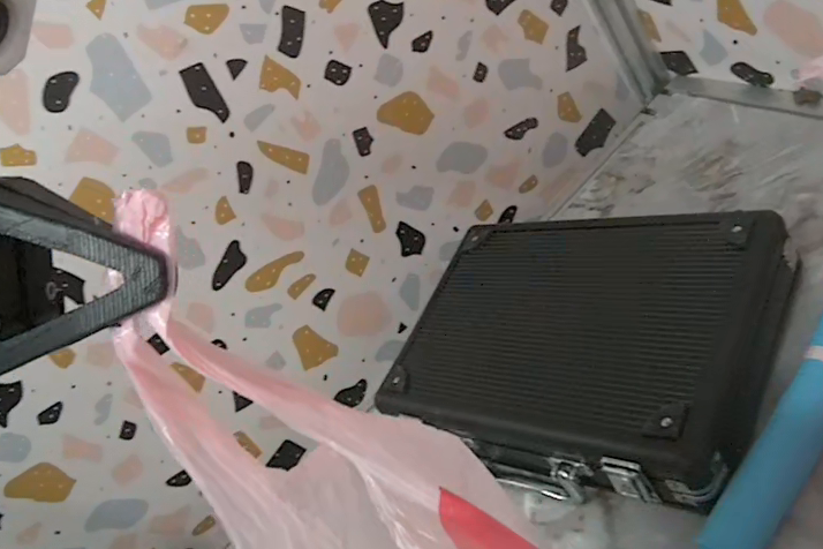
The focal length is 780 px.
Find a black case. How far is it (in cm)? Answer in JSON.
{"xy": [593, 338], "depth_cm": 57.8}
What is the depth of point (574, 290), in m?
0.623
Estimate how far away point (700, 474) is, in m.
0.471
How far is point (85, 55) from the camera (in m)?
0.682
